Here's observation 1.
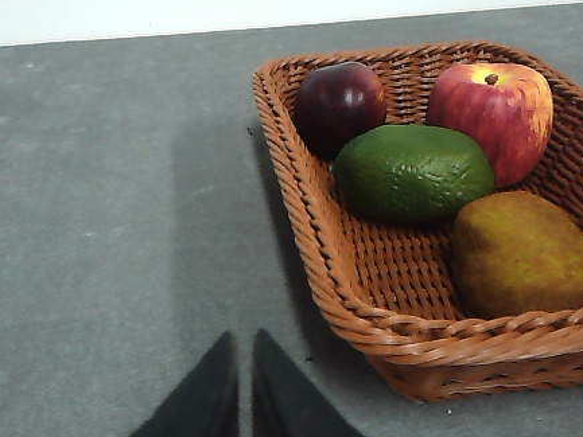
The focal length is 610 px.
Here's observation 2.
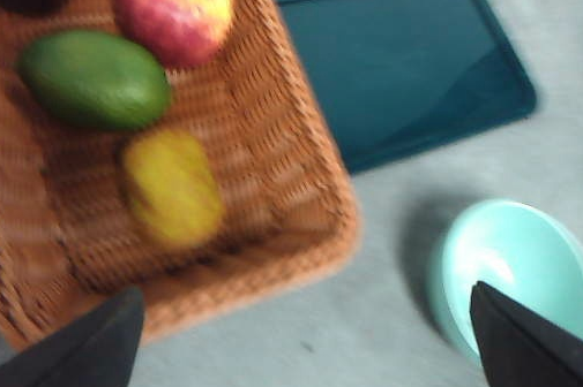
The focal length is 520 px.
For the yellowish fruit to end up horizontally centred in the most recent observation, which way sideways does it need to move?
right

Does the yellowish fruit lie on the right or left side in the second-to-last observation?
right

